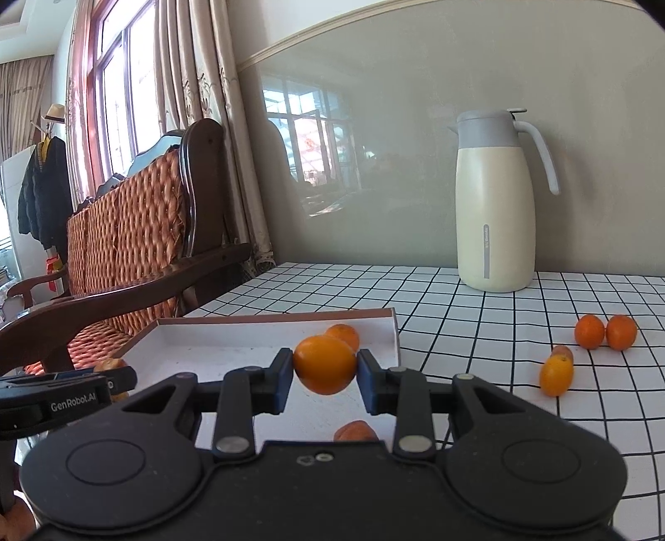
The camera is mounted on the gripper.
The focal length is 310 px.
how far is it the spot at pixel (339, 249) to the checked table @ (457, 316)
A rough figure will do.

Roughly 387 mm.

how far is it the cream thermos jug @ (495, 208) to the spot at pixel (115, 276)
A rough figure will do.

Roughly 1142 mm.

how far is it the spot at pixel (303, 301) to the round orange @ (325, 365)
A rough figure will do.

Roughly 395 mm.

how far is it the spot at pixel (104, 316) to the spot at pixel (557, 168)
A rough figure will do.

Roughly 846 mm.

